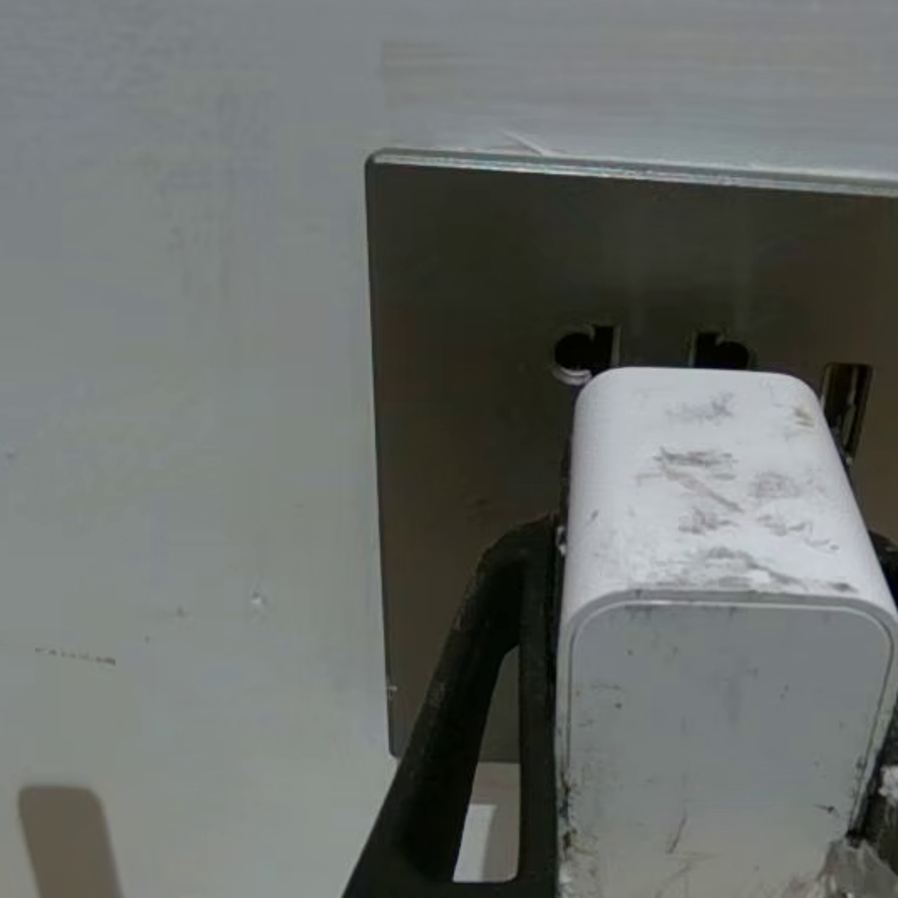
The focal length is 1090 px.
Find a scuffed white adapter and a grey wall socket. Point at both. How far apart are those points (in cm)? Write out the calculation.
Scuffed white adapter: pixel (722, 655), depth ≈ 9.6 cm
Grey wall socket: pixel (479, 320), depth ≈ 13.2 cm
Offset in the image plane ≈ 4.7 cm
Depth offset = 13.2 − 9.6 = 3.6 cm
Straight-line distance = √(offset in the image plane² + depth offset²) = √(4.7² + 3.6²) = 5.9 cm
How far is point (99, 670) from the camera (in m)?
0.168
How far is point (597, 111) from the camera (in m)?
0.128
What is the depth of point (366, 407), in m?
0.146
